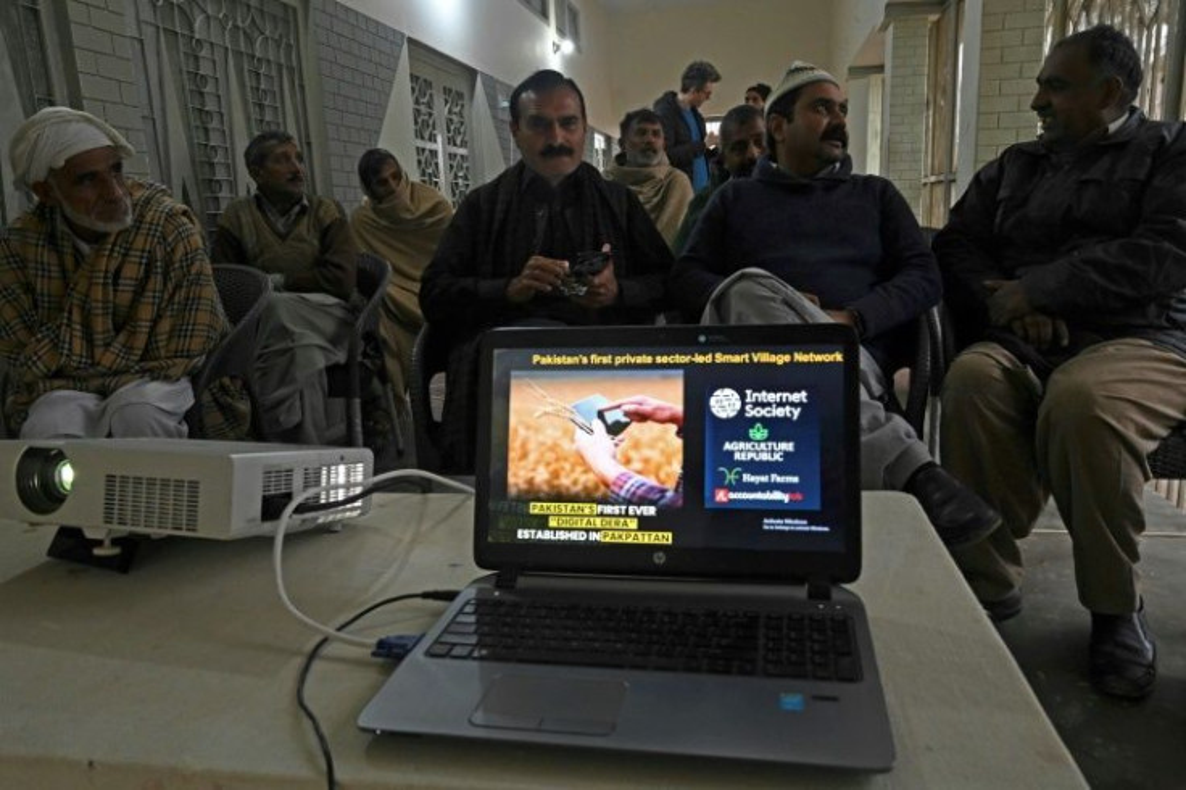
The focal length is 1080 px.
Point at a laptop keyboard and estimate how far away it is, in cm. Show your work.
Position in the image: (656, 637)
Opposite edges: (443, 631), (856, 647)
Apparent size = √((856 - 443)² + (647 - 631)²) = 413 px
Physical size ≈ 34.2 cm
Depth = focal length × physical size / apparent size = 1080 × 34.2 / 413 = 89.4 cm
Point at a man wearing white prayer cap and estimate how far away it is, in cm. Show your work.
Position in the image: (827, 279)
Opposite edges: (769, 100), (953, 545)
Apparent size = √((953 - 769)² + (545 - 100)²) = 482 px
Physical size ≈ 94.5 cm
Depth = focal length × physical size / apparent size = 1080 × 94.5 / 482 = 211.7 cm
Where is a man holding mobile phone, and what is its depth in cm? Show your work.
Position in the image: (537, 250)
Opposite edges: (443, 466), (582, 95)
Apparent size = √((582 - 443)² + (466 - 95)²) = 396 px
Physical size ≈ 82.6 cm
Depth = focal length × physical size / apparent size = 1080 × 82.6 / 396 = 225.3 cm
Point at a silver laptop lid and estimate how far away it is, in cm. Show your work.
Position in the image: (671, 453)
Opposite edges: (481, 450), (858, 453)
Apparent size = √((858 - 481)² + (453 - 450)²) = 377 px
Physical size ≈ 35.1 cm
Depth = focal length × physical size / apparent size = 1080 × 35.1 / 377 = 100.6 cm
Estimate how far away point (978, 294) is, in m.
2.055
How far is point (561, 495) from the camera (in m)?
1.011
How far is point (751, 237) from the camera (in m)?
2.164
